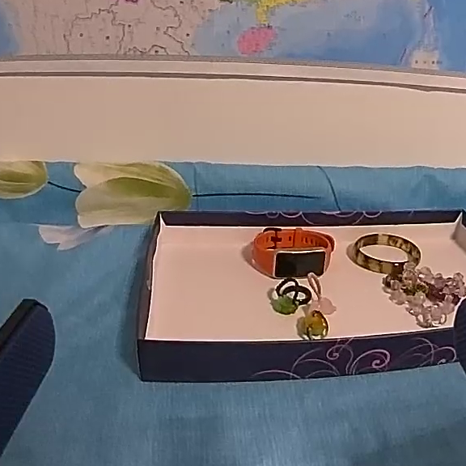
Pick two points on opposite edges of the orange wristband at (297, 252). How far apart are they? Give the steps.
Physical span: about 6.3 cm
Edge pixels: (251, 251), (331, 254)
Span in pixels = sqrt((331 - 251)^2 + (254 - 251)^2) = 80 px
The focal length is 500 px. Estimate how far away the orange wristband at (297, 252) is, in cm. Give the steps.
Depth = focal length * physical span / span in pixels = 500 * 6.3 / 80 = 39.4 cm
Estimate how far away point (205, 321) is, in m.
0.329
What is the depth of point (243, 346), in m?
0.265
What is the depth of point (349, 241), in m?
0.449
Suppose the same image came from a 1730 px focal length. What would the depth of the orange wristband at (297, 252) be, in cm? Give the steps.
Depth = focal length * physical span / span in pixels = 1730 * 6.3 / 80 = 136.2 cm
